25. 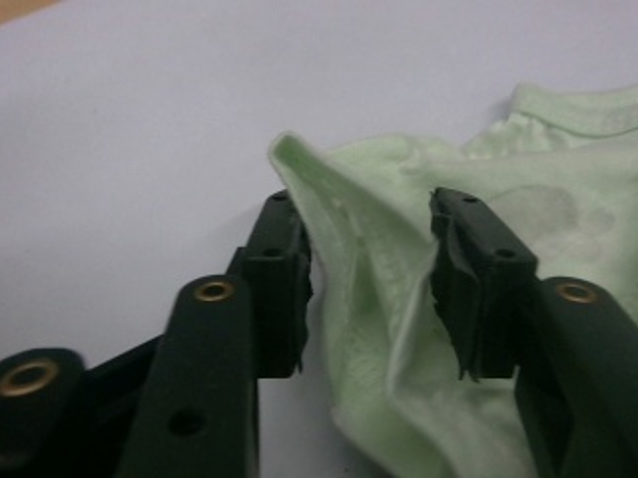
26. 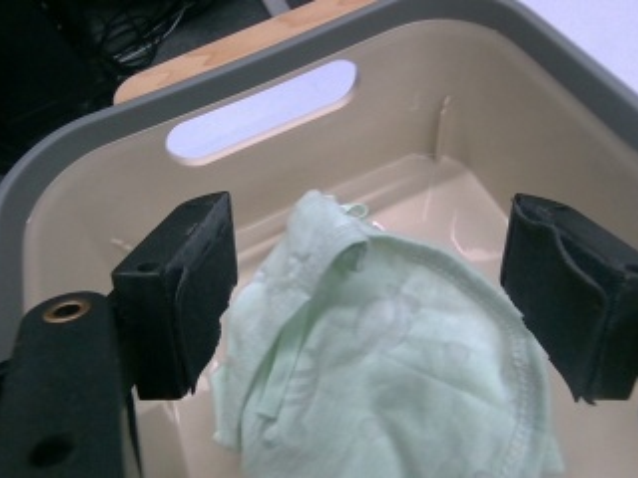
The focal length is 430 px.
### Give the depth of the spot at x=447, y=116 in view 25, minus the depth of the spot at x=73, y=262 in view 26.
-3 centimetres.

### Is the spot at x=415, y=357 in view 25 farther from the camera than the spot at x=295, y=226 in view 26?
No.

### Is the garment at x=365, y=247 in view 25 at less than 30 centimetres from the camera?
Yes.

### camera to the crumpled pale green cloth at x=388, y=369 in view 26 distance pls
About 15 centimetres.

